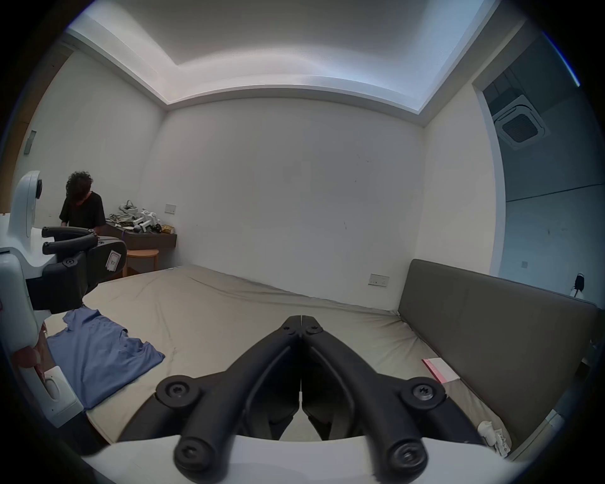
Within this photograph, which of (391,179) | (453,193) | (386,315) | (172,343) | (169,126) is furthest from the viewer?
(169,126)

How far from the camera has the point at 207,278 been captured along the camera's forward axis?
131.2cm

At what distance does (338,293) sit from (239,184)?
1300mm

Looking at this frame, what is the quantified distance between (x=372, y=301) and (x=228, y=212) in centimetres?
150.6

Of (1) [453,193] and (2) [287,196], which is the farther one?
(2) [287,196]

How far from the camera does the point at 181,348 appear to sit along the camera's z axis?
1.652 feet

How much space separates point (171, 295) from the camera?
0.856 m

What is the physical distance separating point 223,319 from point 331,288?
913 millimetres

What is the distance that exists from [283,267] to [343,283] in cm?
52.9

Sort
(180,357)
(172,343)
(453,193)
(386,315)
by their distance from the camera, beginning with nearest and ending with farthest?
(180,357)
(172,343)
(453,193)
(386,315)

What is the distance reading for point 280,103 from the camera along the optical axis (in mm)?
1455

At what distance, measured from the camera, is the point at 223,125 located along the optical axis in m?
1.513

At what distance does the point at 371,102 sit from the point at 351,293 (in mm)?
1780

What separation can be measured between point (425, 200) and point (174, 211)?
2478 mm

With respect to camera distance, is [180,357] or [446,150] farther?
[446,150]

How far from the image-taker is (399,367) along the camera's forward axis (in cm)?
62.4

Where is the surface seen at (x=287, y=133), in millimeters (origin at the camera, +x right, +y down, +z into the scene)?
(-140, -1008, 1456)

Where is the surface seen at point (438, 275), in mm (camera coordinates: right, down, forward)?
(882, 213, 932)

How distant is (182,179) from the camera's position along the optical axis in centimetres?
156.6

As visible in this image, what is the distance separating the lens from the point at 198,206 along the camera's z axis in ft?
5.088

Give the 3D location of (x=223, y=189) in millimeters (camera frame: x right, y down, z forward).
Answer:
(-736, -490, 1521)

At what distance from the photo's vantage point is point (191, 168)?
155.3cm

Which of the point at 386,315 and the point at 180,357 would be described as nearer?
the point at 180,357
